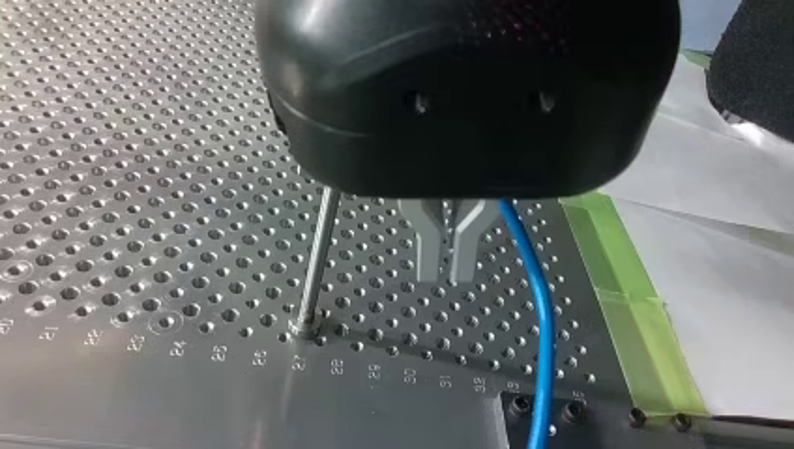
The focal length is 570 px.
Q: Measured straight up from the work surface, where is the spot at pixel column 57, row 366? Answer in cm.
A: 0.0
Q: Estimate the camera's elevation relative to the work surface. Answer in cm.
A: 25.4
